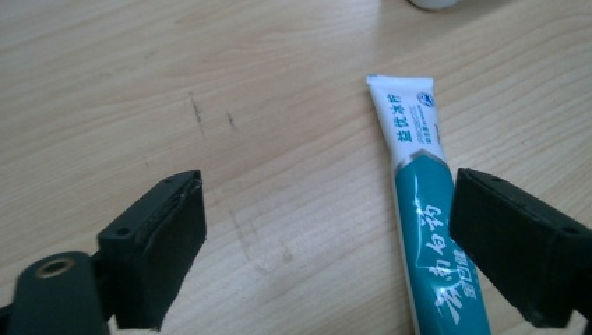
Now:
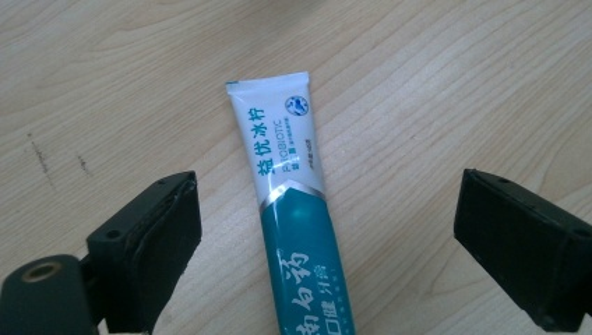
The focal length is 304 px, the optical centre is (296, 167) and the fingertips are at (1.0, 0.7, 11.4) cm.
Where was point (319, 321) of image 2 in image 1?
[450, 266]
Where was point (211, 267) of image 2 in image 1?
[335, 219]
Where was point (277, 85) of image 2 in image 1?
[407, 84]
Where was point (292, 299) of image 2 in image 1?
[426, 243]
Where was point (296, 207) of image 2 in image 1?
[429, 171]
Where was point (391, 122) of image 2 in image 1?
[503, 127]
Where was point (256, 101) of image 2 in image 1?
[391, 91]
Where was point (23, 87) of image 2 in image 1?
[191, 59]
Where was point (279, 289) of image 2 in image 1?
[414, 233]
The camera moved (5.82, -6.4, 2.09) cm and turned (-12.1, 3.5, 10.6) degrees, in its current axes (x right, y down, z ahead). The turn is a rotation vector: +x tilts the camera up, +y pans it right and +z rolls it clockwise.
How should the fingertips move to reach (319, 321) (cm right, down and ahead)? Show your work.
Same point in image 1: (450, 266)
Lens distortion: small
With the camera's turn undone = (450, 266) rotated by (12.1, -3.5, -10.6) degrees = (431, 171)
Disparity in y = 171 - 321 = -150 px
Pixels from centre = 171 - 167 = 4 px
Depth = (focal length · move down - pixels from centre · move ahead) / disparity = (304 · (-6.4) - 4 · 2.09) / (-150) = (-1945.6 - 8.36) / (-150) = -1953.96 / (-150) = 13.0 cm
Right of the camera = (x - centre x) · depth / focal length = (319 - 296) · 13.0 / 304 = 1.0 cm
Down from the camera = (y - centre y) · depth / focal length = (321 - 167) · 13.0 / 304 = 6.6 cm
From the fingertips = (right, down, depth) - fingertips = (1.0, 6.6, 13.0) - (1.0, 0.7, 11.4) = (0.0, 5.9, 1.6) cm
Would the fingertips close on that exact spot? no
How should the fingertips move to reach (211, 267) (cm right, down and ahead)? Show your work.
Same point in image 1: (335, 219)
Lens distortion: small
With the camera's turn undone = (335, 219) rotated by (12.1, -3.5, -10.6) degrees = (319, 148)
Disparity in y = 148 - 267 = -119 px
Pixels from centre = 148 - 167 = -19 px
Depth = (focal length · move down - pixels from centre · move ahead) / disparity = (304 · (-6.4) - (-19) · 2.09) / (-119) = (-1945.6 - (-39.71)) / (-119) = -1905.89 / (-119) = 16.0 cm
Right of the camera = (x - centre x) · depth / focal length = (211 - 296) · 16.0 / 304 = -4.5 cm
Down from the camera = (y - centre y) · depth / focal length = (267 - 167) · 16.0 / 304 = 5.3 cm
From the fingertips = (right, down, depth) - fingertips = (-4.5, 5.3, 16.0) - (1.0, 0.7, 11.4) = (-5.5, 4.6, 4.6) cm
Would the fingertips close on that exact spot? no
